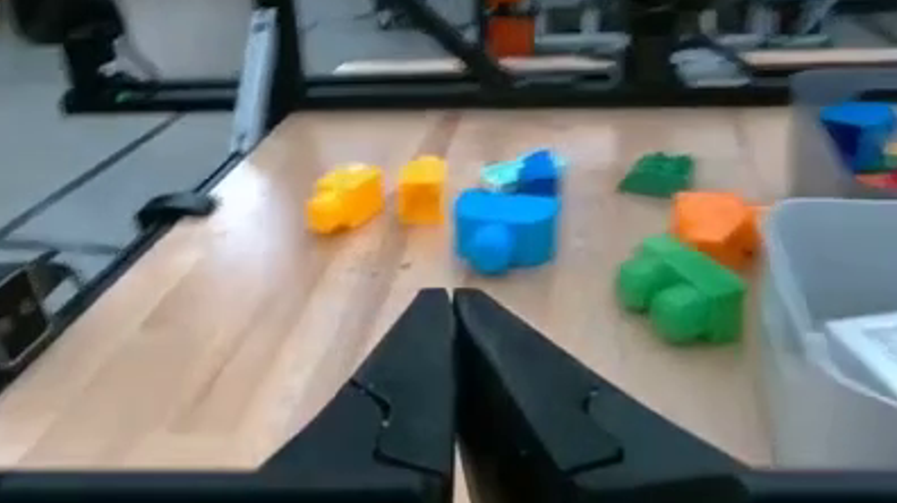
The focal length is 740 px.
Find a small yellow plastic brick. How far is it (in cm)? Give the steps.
Location: (424, 173)
Edges: (421, 157), (421, 223)
Span in the image = 223 - 157 = 66 px
Real span ≈ 5.0 cm
Distance = focal length * real span / span in the image = 740 * 5.0 / 66 = 56.1 cm
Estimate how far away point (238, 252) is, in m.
0.510
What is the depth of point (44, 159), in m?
3.080
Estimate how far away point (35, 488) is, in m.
0.034
